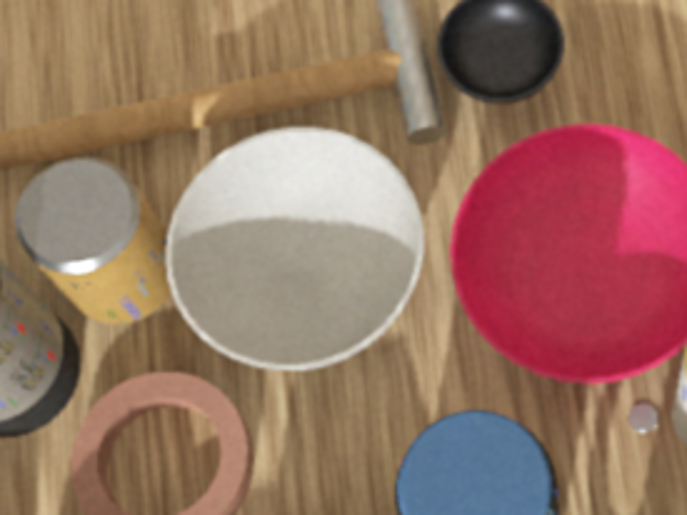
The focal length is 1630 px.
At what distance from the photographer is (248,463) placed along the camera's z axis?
1.026m

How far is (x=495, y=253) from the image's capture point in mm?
1054

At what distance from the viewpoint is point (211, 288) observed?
1064mm

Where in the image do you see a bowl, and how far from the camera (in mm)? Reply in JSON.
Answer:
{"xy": [588, 253], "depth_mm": 1055}

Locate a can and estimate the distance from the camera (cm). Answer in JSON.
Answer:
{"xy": [96, 238], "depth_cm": 98.9}

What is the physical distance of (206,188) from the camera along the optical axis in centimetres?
106.2

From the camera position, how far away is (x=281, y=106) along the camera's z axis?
3.634ft

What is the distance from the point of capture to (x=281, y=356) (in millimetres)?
1039

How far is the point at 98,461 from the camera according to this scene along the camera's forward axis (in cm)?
103.7

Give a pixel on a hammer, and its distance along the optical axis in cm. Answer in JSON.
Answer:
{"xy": [231, 101], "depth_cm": 110.4}
